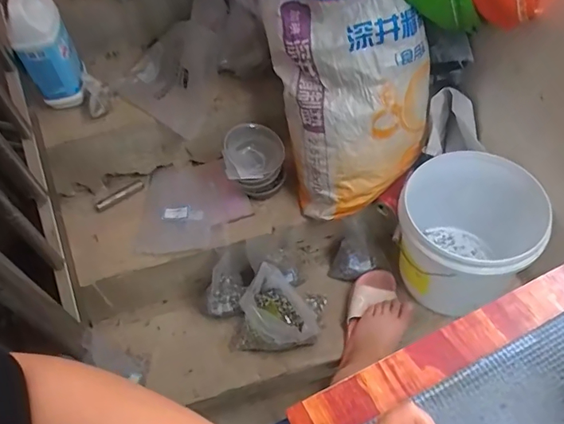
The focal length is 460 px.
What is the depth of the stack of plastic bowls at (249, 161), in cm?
99.4
